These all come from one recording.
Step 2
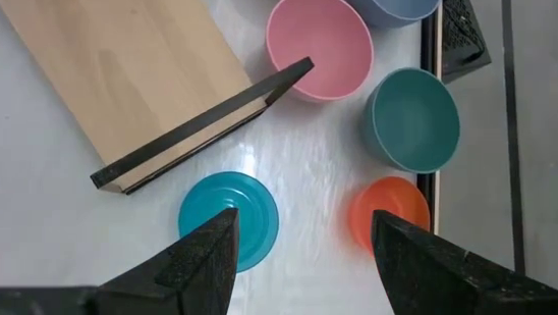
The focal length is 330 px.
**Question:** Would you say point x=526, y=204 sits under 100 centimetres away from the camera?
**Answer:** No.

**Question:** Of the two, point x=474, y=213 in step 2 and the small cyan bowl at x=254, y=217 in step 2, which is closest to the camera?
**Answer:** small cyan bowl at x=254, y=217 in step 2

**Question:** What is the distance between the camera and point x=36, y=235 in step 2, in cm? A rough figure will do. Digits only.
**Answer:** 37

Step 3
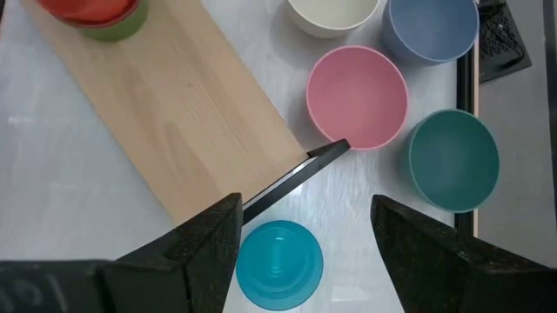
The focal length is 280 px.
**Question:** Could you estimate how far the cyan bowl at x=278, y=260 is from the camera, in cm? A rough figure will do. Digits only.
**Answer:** 43

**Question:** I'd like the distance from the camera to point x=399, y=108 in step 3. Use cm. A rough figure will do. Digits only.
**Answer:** 42

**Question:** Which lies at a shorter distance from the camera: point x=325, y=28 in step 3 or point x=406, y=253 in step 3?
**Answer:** point x=406, y=253 in step 3

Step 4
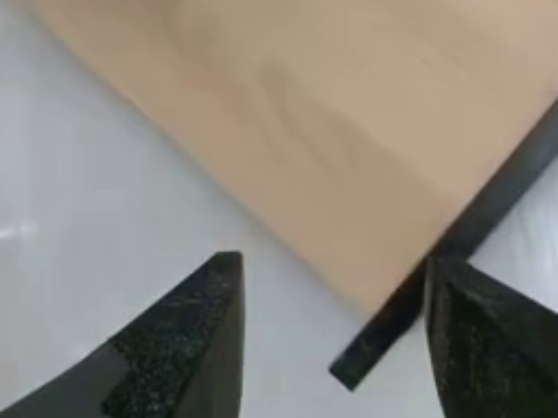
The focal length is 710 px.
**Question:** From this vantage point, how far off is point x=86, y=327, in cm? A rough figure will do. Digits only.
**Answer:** 46

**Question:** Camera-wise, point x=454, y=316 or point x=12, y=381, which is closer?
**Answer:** point x=454, y=316

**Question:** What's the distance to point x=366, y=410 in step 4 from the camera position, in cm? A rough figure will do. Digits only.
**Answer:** 41

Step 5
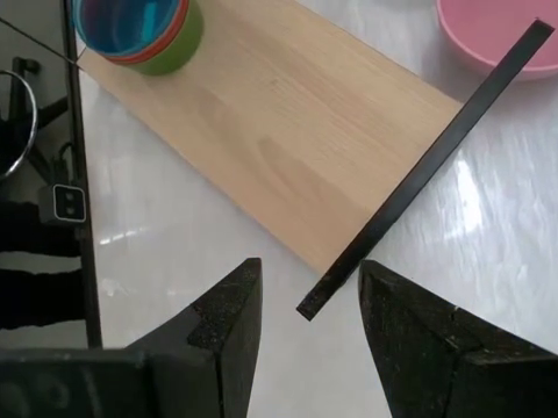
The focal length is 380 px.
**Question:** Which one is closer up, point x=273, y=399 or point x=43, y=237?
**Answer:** point x=273, y=399

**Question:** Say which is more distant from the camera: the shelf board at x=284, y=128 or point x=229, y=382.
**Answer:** shelf board at x=284, y=128

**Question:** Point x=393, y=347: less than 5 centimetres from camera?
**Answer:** No.

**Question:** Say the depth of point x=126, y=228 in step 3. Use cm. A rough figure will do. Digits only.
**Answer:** 40

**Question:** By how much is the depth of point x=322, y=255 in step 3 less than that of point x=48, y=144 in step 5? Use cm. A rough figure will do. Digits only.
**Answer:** 108

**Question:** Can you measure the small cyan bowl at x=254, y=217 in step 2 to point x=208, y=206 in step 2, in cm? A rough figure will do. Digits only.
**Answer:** 6

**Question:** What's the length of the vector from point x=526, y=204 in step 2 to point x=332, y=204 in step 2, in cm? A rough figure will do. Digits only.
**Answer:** 216

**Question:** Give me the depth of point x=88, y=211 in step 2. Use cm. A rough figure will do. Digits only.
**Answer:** 39

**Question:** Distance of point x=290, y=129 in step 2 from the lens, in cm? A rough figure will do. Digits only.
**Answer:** 48

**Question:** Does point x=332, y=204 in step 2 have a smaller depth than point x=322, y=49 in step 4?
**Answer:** No.

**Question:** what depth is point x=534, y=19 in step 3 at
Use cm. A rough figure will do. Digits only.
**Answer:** 184

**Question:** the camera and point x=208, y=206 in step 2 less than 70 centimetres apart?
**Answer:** Yes.

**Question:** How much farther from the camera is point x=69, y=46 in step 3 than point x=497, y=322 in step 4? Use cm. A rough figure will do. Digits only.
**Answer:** 28

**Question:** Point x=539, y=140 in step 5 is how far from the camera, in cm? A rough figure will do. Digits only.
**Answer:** 36

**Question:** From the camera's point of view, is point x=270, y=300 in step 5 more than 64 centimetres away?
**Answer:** No.

